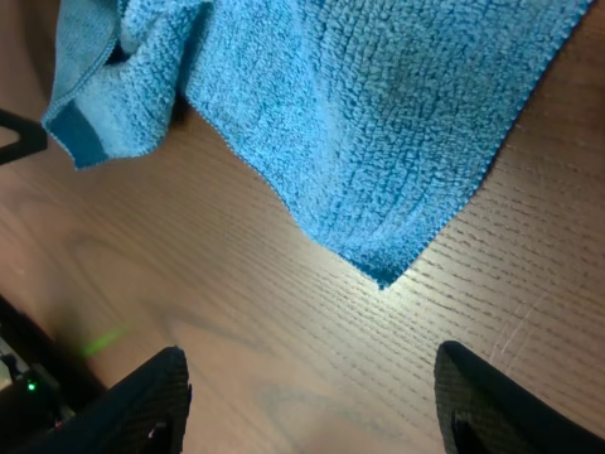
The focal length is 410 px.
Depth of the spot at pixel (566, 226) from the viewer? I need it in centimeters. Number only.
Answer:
12.9
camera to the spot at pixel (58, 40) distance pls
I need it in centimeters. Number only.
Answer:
21.4
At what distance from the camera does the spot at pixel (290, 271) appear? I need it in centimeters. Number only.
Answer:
20.4
